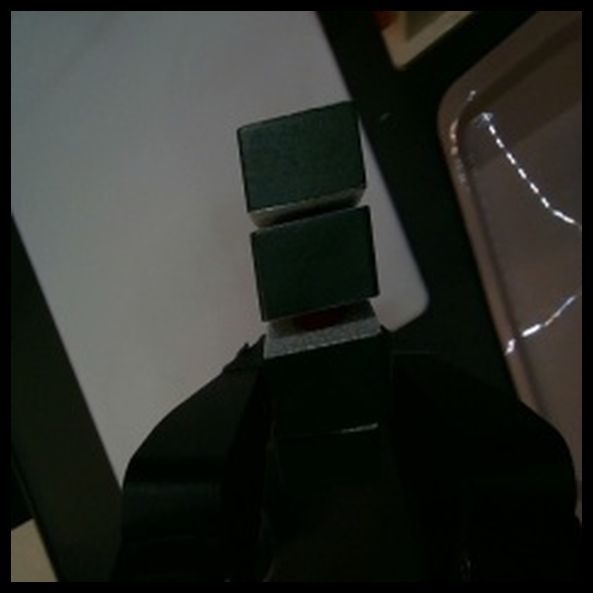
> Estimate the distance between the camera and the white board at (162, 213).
28.7 cm
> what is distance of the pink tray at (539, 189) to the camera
22.3 cm
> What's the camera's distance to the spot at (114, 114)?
29.2 cm
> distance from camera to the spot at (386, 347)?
10.7 cm
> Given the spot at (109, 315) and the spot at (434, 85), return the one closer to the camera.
The spot at (434, 85)
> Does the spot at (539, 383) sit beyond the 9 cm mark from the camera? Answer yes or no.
Yes
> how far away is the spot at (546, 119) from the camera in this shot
22.0 cm
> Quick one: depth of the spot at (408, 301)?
24.7 cm
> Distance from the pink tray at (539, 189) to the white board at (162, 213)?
25.4 cm
